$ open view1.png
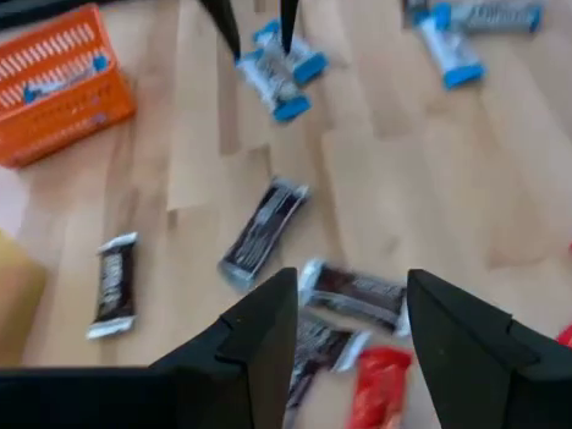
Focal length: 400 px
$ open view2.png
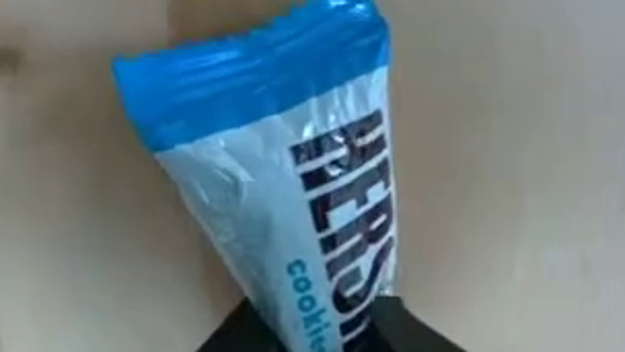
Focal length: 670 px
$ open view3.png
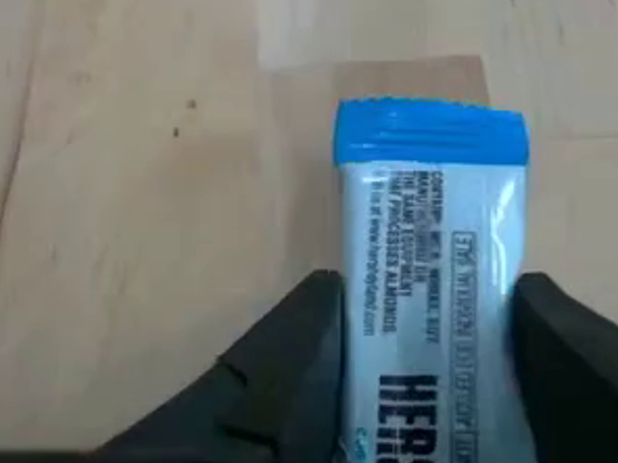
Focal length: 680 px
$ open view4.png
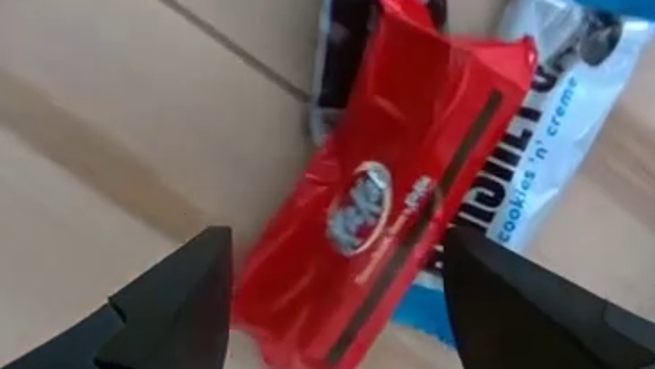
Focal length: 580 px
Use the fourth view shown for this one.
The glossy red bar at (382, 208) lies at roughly 11.5 cm from the camera.
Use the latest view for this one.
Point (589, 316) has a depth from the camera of 7.5 cm.
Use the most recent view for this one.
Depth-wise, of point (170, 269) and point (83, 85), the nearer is point (170, 269).
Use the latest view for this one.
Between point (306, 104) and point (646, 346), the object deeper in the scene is point (306, 104).
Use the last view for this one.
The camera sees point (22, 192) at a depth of 12.9 cm.
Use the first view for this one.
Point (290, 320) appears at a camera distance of 8.6 cm.
